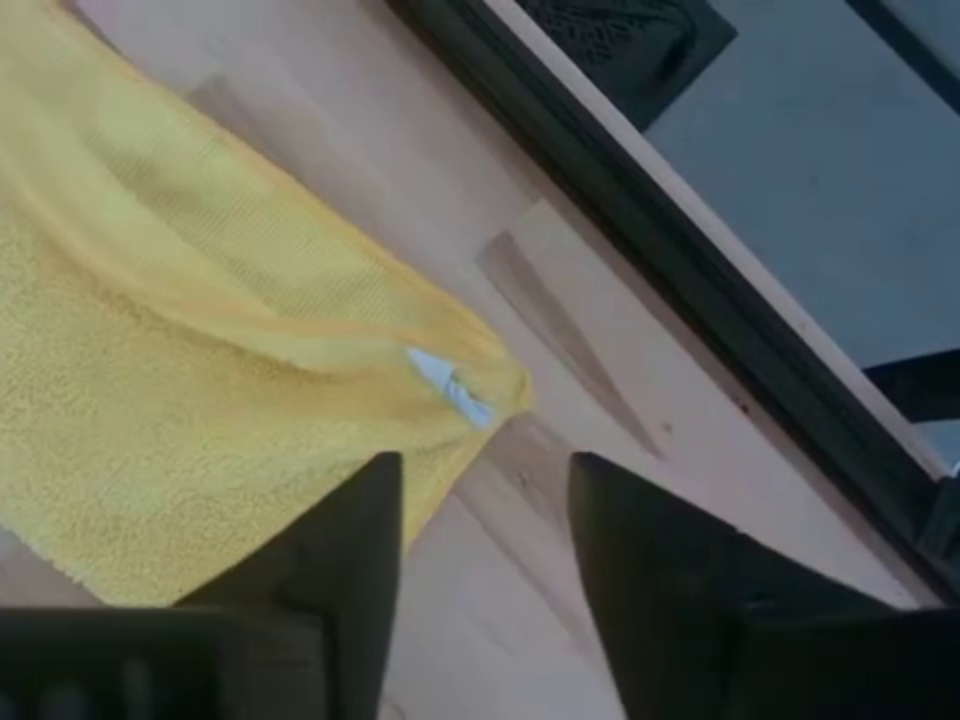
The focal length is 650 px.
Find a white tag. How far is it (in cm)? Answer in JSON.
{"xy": [443, 381], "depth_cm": 22.2}
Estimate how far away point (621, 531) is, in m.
0.082
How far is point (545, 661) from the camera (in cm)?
22.2
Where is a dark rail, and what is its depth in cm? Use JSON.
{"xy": [623, 181], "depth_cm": 24.5}
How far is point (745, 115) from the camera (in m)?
1.285
